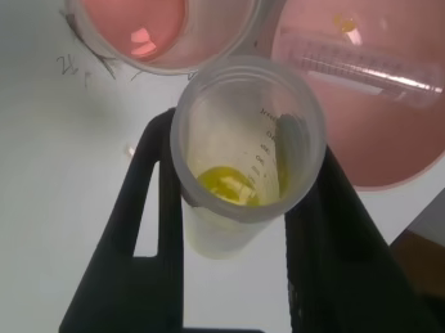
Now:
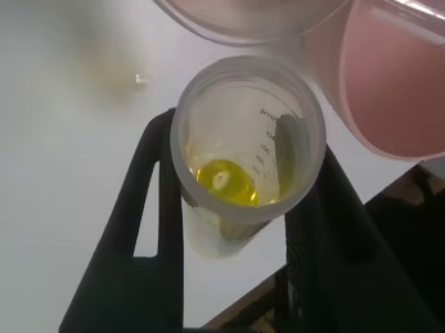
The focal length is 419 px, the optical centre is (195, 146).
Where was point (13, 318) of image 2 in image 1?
out of view
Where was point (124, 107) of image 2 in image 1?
[120, 172]
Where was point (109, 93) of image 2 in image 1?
[108, 160]
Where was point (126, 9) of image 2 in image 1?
[116, 93]
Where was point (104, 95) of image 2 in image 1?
[104, 162]
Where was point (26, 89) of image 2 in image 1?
[41, 159]
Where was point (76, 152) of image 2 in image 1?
[83, 213]
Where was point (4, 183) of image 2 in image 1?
[23, 242]
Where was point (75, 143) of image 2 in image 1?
[81, 205]
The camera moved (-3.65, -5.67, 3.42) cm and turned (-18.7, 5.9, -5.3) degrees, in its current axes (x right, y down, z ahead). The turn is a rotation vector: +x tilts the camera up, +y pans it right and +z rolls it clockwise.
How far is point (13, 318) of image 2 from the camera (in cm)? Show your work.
Match in image 1: out of view, so can't triangulate
Depth ≈ 28.0 cm
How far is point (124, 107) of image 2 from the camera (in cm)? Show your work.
Match in image 1: (120, 172)
Lens distortion: small
With the camera's turn undone = (120, 172) rotated by (18.7, -5.9, 5.3) degrees = (75, 22)
Parallax in y = 22 − 107 = -85 px
Pixels from centre = 22 − 146 = -124 px
Depth = (focal length × move down − pixels from centre × move ahead) ÷ parallax = (419 × (-5.67) − (-124) × 3.42) ÷ (-85) = (-2375.73 − (-424.08)) ÷ (-85) = -1951.65 ÷ (-85) = 23.0 cm
